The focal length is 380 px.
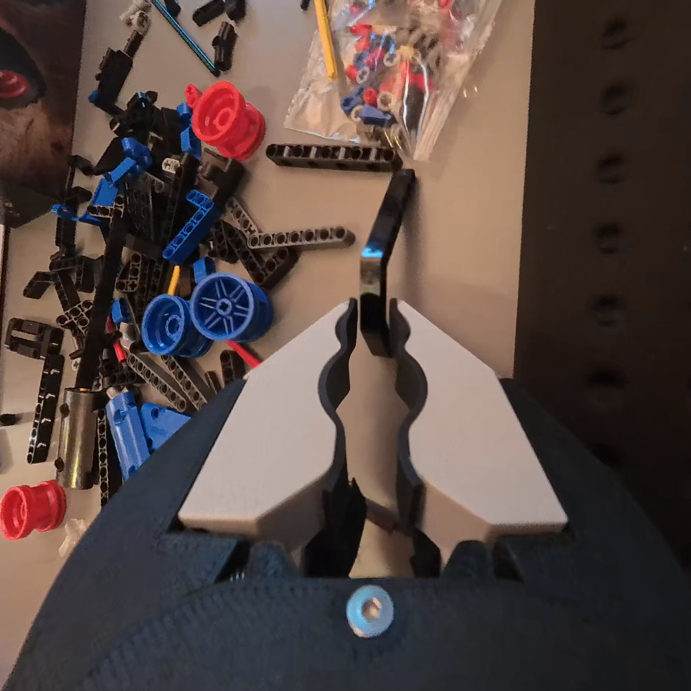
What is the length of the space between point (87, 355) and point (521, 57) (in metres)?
0.262

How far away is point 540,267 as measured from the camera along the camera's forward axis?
119 mm

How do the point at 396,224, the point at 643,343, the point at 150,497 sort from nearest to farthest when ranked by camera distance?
the point at 150,497 < the point at 643,343 < the point at 396,224

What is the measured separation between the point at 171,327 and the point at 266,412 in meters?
0.140

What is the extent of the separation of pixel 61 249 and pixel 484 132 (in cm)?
27.4

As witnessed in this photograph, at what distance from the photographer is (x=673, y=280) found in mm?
98

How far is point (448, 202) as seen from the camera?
0.152 metres

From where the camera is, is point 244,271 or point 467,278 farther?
point 244,271

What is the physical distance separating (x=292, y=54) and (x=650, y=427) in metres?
0.231

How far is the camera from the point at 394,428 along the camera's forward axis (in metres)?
0.153

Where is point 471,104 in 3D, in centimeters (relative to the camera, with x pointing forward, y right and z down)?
(15.1, 5.2, -9.8)

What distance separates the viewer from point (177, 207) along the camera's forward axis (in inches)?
8.44

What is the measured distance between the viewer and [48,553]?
0.839 feet

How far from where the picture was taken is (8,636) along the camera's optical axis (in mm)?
266

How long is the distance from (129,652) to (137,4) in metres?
0.355

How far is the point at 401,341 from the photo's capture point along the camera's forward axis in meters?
0.116

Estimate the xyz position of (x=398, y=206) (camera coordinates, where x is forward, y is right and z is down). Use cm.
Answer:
(14.8, 2.2, -5.4)

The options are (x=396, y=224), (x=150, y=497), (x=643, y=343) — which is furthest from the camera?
(x=396, y=224)

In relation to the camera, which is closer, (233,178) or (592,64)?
(592,64)

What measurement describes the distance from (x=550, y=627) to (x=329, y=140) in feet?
0.639

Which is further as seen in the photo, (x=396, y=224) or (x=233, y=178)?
(x=233, y=178)

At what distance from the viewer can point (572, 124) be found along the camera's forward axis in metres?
0.116

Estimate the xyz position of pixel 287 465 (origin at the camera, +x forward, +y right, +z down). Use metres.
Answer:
(0.074, -0.010, 0.023)
